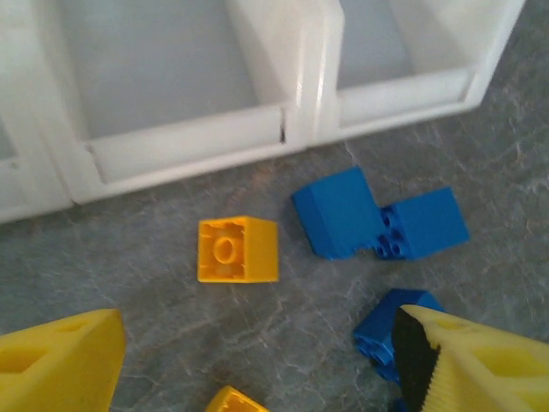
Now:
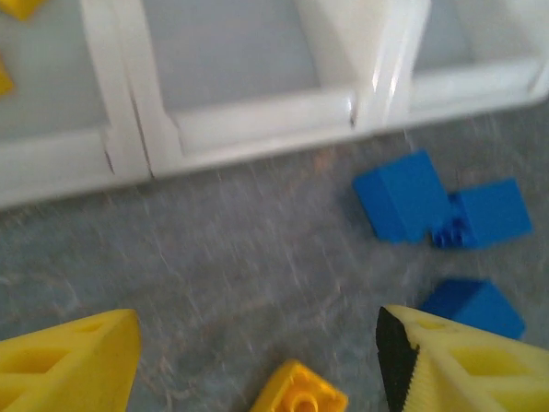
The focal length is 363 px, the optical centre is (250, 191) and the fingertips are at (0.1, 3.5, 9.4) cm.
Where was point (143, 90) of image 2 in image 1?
[50, 120]
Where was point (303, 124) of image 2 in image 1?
[230, 143]
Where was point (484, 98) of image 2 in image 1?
[418, 107]
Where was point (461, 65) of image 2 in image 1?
[391, 78]
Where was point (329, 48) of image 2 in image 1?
[260, 65]
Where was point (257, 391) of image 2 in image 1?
out of view
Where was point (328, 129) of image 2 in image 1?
[260, 146]
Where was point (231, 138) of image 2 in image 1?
[156, 161]
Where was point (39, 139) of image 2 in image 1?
out of view
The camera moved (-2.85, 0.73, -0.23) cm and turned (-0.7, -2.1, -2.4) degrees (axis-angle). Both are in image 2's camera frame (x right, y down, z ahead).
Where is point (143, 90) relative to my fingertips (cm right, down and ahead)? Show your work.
In image 1: (50, 120)
Lens distortion: small
Without the rotation = (50, 120) rotated by (0.7, 2.1, 2.4) degrees = (70, 109)
Disparity in x = 70 - 143 = -73 px
Pixels from centre = 70 - 250 = -180 px
Depth = (focal length · move right - pixels from centre · move ahead) / disparity = (363 · (-2.85) - (-180) · (-0.23)) / (-73) = (-1034.55 - 41.4) / (-73) = -1075.95 / (-73) = 14.7 cm
Right of the camera = (x - centre x) · depth / focal length = (143 - 250) · 14.7 / 363 = -4.3 cm
Down from the camera = (y - centre y) · depth / focal length = (90 - 191) · 14.7 / 363 = -4.1 cm
Offset = (right, down, depth) - fingertips = (-4.3, -4.1, 14.7) - (0.1, 3.5, 9.4) = (-4.4, -7.6, 5.3) cm
If I closed now, would that point be between the fingertips? no
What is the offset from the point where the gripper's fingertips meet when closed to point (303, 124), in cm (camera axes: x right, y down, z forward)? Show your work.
In image 1: (230, 143)
Lens distortion: small
Without the rotation = (230, 143) rotated by (0.7, 2.1, 2.4) degrees = (245, 138)
Disparity in x = 245 - 303 = -58 px
Pixels from centre = 245 - 250 = -5 px
Depth = (focal length · move right - pixels from centre · move ahead) / disparity = (363 · (-2.85) - (-5) · (-0.23)) / (-58) = (-1034.55 - 1.15) / (-58) = -1035.7 / (-58) = 17.9 cm
Right of the camera = (x - centre x) · depth / focal length = (303 - 250) · 17.9 / 363 = 2.6 cm
Down from the camera = (y - centre y) · depth / focal length = (124 - 191) · 17.9 / 363 = -3.3 cm
Offset = (right, down, depth) - fingertips = (2.6, -3.3, 17.9) - (0.1, 3.5, 9.4) = (2.5, -6.8, 8.5) cm
If I closed now, would that point be between the fingertips? no
